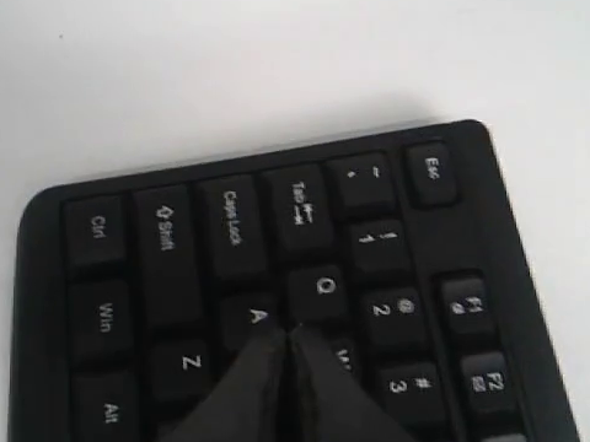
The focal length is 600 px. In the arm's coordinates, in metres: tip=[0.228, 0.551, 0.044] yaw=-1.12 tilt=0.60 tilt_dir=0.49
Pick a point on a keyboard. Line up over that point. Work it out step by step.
Keyboard: pixel (376, 238)
Going straight down, the gripper lands at: (285, 396)
Gap right in the picture ≈ 0.025 m
Gap up in the picture ≈ 0.041 m
Picture right, in the arm's axes = (cos(yaw), sin(yaw)) = (cos(-1.12), sin(-1.12)) = (0.436, -0.900)
Picture up, in the arm's axes = (-sin(yaw), cos(yaw)) = (0.900, 0.436)
Move = gap right × picture right + gap up × picture up = 0.025 × (0.436, -0.900) + 0.041 × (0.900, 0.436) = (0.048, -0.005) m
New position = tip + move = (0.228, 0.551) + (0.048, -0.005) = (0.276, 0.546) m
Length of the move = √(0.048² + (-0.005)²) = 0.048 m
Lined up before the move (within 0.02 m)? 0.048 ≥ 0.02, so no
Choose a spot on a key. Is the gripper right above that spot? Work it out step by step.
Key: pixel (166, 244)
Going straight down, the gripper lands at: (285, 396)
Gap right in the picture ≈ -0.033 m
Gap up in the picture ≈ 0.039 m
Picture right, in the arm's axes = (cos(yaw), sin(yaw)) = (cos(-1.12), sin(-1.12)) = (0.436, -0.900)
Picture up, in the arm's axes = (-sin(yaw), cos(yaw)) = (0.900, 0.436)
Move = gap right × picture right + gap up × picture up = -0.033 × (0.436, -0.900) + 0.039 × (0.900, 0.436) = (0.021, 0.047) m
New position = tip + move = (0.228, 0.551) + (0.021, 0.047) = (0.249, 0.598) m
Length of the move = √(0.021² + 0.047²) = 0.051 m
Lined up (within 0.02 m)? 0.051 ≥ 0.02, so no
